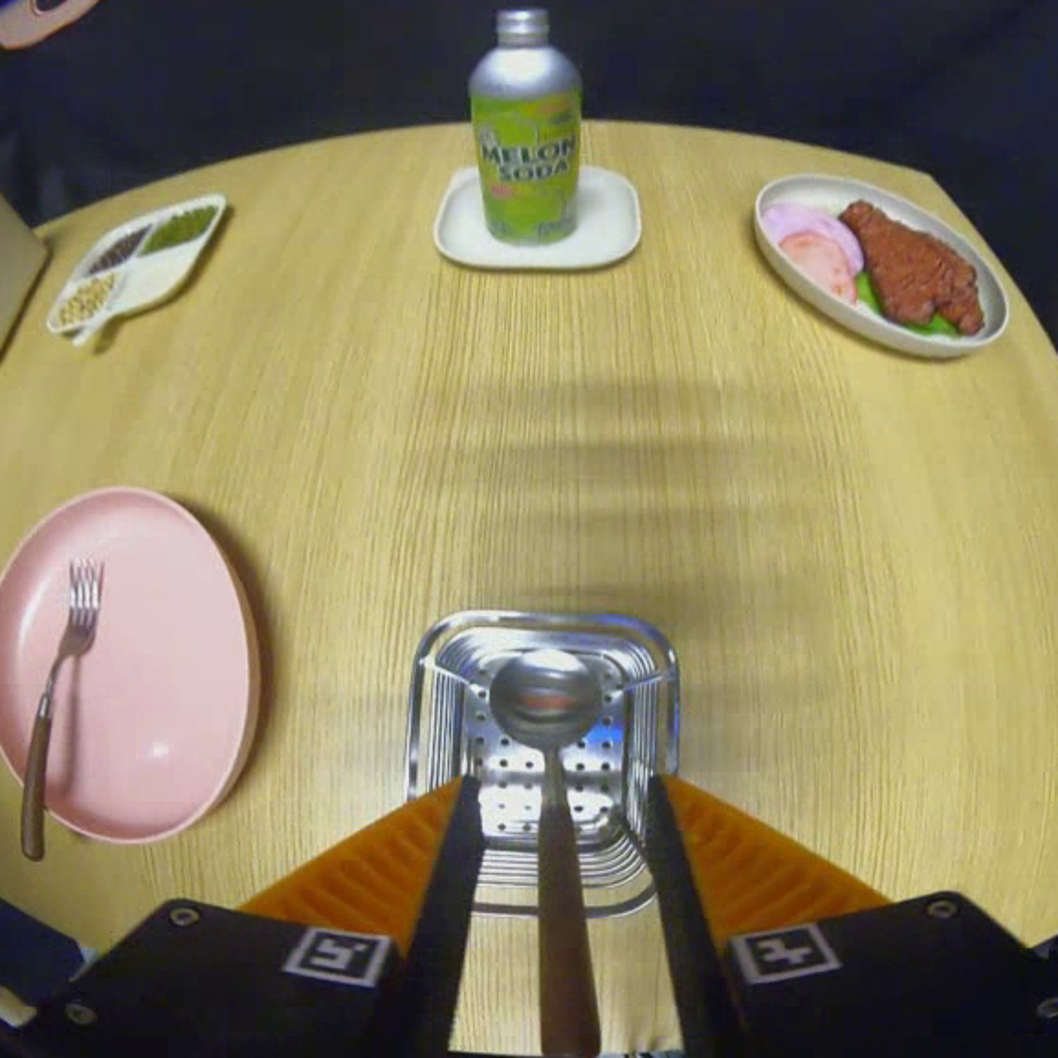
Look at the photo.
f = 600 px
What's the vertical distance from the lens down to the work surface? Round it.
0.26 m
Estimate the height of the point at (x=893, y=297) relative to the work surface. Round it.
0.02 m
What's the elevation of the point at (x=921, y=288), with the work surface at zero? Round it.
0.03 m
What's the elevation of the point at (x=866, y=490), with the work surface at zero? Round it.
0.00 m
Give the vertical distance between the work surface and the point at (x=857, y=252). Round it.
0.02 m
